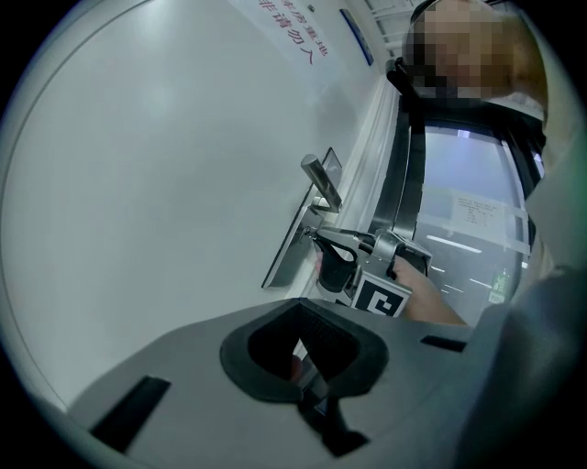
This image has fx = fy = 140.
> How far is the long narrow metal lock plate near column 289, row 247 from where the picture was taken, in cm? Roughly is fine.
About 26 cm
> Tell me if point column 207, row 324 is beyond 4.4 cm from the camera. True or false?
True
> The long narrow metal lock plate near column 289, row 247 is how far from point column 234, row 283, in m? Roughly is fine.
About 0.12 m
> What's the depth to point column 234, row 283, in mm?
About 204 mm
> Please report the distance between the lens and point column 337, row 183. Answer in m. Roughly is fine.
About 0.33 m
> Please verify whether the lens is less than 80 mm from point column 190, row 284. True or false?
False
